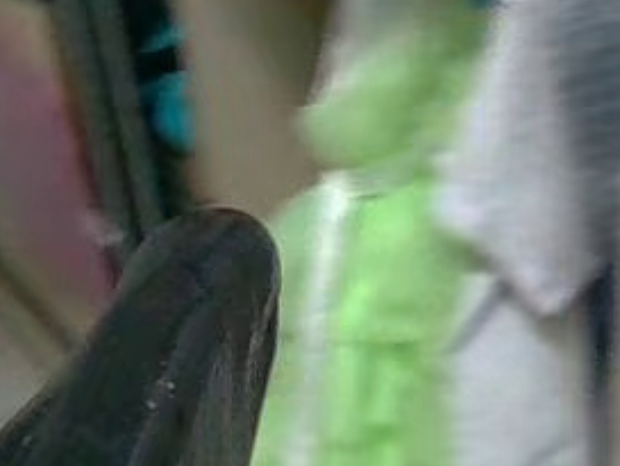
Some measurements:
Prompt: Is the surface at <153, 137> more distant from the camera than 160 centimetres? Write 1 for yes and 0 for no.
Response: 0

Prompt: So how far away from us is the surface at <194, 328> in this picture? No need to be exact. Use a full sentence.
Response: The surface at <194, 328> lies at roughly 8 centimetres from the camera.

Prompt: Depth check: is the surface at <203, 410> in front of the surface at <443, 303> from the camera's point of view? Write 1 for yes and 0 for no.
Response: 1

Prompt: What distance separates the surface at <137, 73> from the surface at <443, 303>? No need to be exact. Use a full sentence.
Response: The Euclidean distance from the surface at <137, 73> to the surface at <443, 303> measures 50 centimetres.

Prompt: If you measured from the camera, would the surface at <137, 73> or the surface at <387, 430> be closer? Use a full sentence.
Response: Of the surface at <137, 73> and the surface at <387, 430>, the camera is closer to the surface at <387, 430>.

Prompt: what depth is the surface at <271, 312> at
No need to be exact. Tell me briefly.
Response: The camera depth at the surface at <271, 312> is 10 centimetres.

